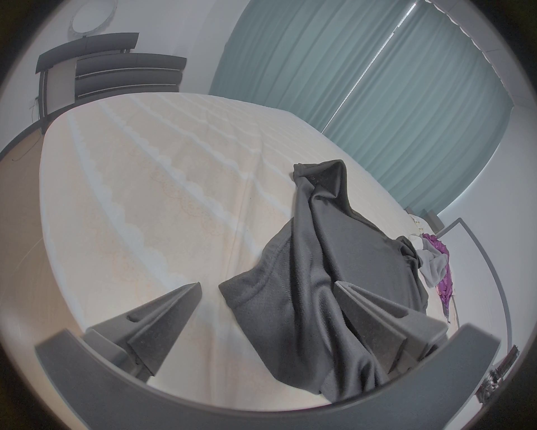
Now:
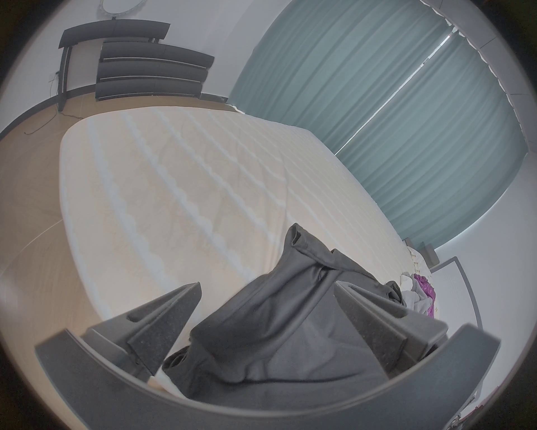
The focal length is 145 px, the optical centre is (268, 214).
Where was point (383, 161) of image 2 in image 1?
[370, 133]
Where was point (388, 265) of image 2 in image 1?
[393, 225]
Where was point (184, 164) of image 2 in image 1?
[150, 124]
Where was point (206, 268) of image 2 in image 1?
[156, 196]
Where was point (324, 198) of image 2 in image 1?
[309, 157]
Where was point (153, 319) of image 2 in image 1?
on the gripper
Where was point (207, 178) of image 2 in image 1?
[172, 131]
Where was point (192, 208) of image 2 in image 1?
[151, 150]
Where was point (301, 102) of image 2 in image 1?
[278, 88]
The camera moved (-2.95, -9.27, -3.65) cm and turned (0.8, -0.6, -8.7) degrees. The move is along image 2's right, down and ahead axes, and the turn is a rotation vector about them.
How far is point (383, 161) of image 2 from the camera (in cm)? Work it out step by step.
Match in image 1: (370, 133)
Lens distortion: too large to triangulate
Depth ~ 115.1 cm
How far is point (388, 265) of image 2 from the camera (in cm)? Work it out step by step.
Match in image 1: (393, 225)
Lens distortion: too large to triangulate
Depth ~ 48.1 cm
